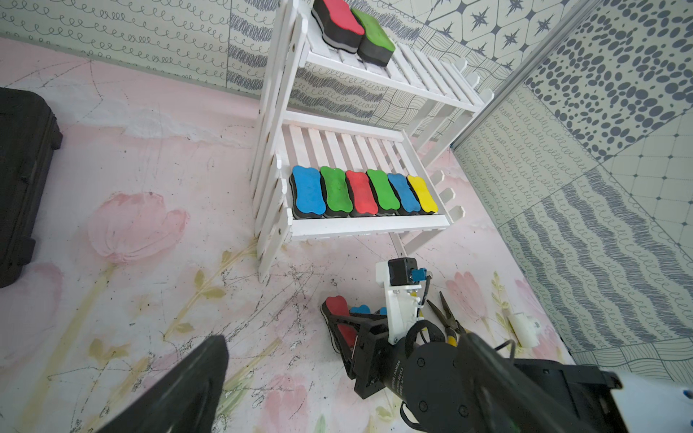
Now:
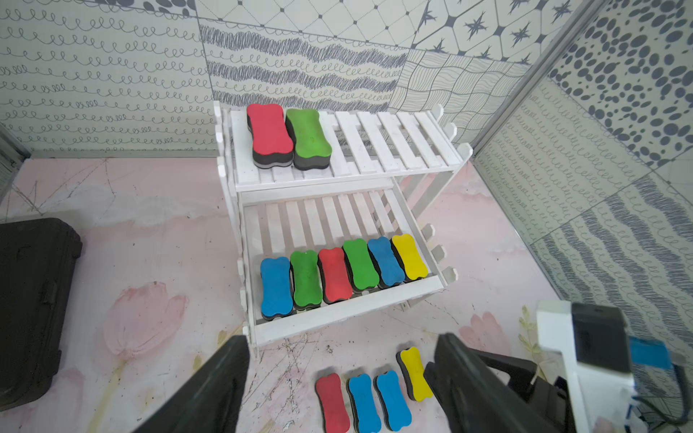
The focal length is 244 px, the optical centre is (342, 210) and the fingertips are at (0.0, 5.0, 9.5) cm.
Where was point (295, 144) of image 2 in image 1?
[365, 31]
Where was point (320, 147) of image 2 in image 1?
[386, 42]
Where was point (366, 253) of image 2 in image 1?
[386, 182]
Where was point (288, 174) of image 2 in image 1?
[354, 60]
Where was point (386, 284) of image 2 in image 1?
[405, 210]
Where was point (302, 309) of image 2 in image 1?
[333, 214]
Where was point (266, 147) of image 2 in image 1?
[342, 23]
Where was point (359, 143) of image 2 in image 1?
[406, 64]
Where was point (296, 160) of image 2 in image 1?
[363, 48]
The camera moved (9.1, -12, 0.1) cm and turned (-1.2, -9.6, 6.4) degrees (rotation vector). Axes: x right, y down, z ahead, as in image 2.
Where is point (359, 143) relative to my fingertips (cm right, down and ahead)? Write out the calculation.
Same point in image 1: (406, 64)
Lens distortion: small
With the camera's turn undone = (406, 64) rotated by (1.2, 9.6, -6.4) degrees = (435, 40)
Shift in y = 40 - 143 = -103 px
Pixels from centre = 40 - 210 = -170 px
Depth = (focal length · move down - pixels from centre · move ahead) / shift = (244 · (-12) - (-170) · 0.1) / (-103) = (-2928 - (-17)) / (-103) = -2911 / (-103) = 28.3 cm
Right of the camera ≈ 2.0 cm
Down from the camera ≈ -7.3 cm
From the fingertips = (right, down, depth) - fingertips = (2.0, -7.3, 28.3) - (0.0, 5.0, 9.5) = (2.0, -12.3, 18.8) cm
Between the fingers? no
